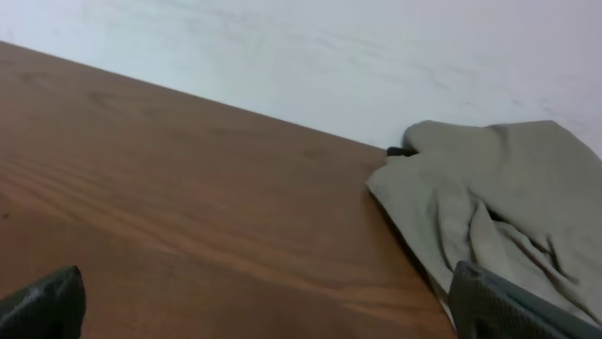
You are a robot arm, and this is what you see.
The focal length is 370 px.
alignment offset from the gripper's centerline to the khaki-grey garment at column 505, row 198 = right by 28.4 centimeters, down by 15.5 centimeters
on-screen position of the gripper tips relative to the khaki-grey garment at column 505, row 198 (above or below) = below
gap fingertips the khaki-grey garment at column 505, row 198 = 44.7 centimeters
